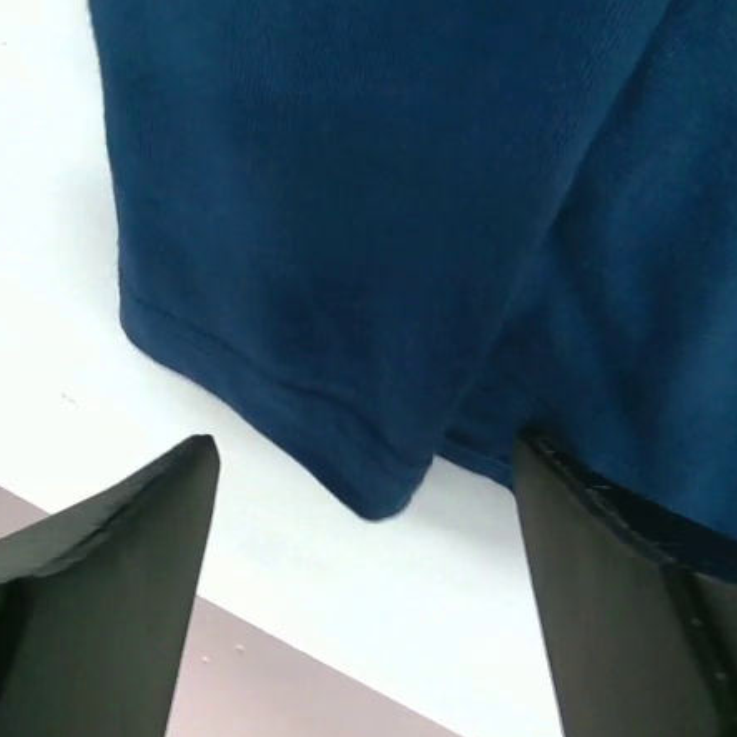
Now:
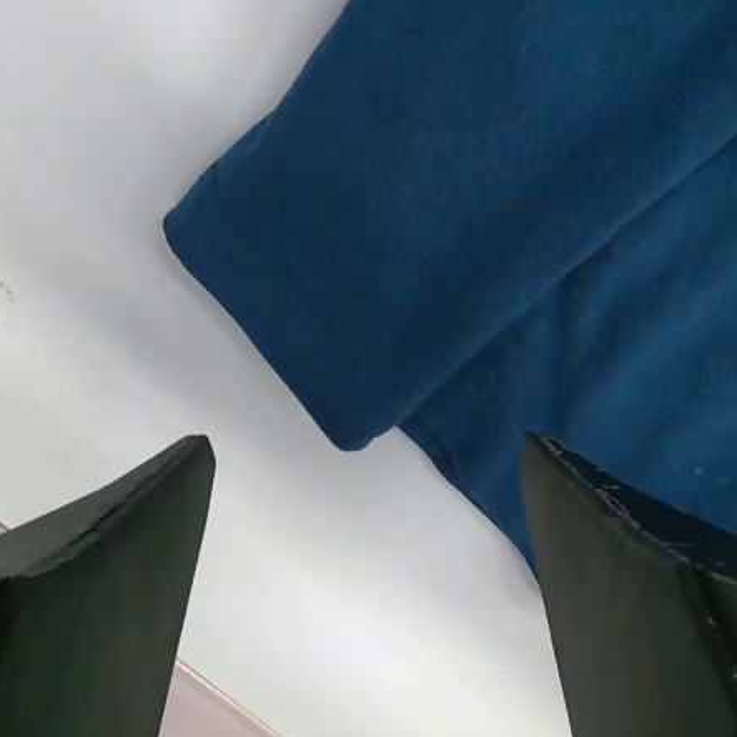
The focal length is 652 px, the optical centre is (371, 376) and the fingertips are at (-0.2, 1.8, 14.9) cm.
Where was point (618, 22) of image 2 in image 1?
out of view
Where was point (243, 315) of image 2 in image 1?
[222, 392]
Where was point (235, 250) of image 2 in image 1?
[174, 333]
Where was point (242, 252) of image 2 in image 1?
[183, 332]
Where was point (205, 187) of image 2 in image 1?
[123, 276]
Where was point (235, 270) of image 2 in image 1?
[183, 354]
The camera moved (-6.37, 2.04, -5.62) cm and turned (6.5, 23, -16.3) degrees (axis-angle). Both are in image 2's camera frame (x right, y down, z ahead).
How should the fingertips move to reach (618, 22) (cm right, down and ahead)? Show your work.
In image 1: out of view, so can't triangulate
Depth by eye ≈ 14.3 cm
Right of the camera ≈ 5.5 cm
Down from the camera ≈ -7.9 cm
From the fingertips = (right, down, depth) - fingertips = (5.5, -7.9, 14.3) - (-0.2, 1.8, 14.9) = (5.7, -9.7, -0.6) cm
Between the fingers? no
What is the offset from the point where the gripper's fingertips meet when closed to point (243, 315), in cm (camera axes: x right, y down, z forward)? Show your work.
In image 1: (222, 392)
Lens distortion: small
Corrected for the turn = (222, 392) rotated by (-6.5, -23, 16.3) degrees = (-109, 383)
Shift in x = -109 - 243 = -352 px
Pixels from centre = -109 - 371 = -480 px
Depth = (focal length * move right - pixels from centre * move ahead) / shift = (652 * (-6.37) - (-480) * (-5.62)) / (-352) = (-4153.24 - 2697.6) / (-352) = -6850.84 / (-352) = 19.5 cm
Right of the camera = (x - centre x) * depth / focal length = (243 - 371) * 19.5 / 652 = -3.8 cm
Down from the camera = (y - centre y) * depth / focal length = (315 - 376) * 19.5 / 652 = -1.8 cm
From the fingertips = (right, down, depth) - fingertips = (-3.8, -1.8, 19.5) - (-0.2, 1.8, 14.9) = (-3.6, -3.6, 4.6) cm
Between the fingers? no
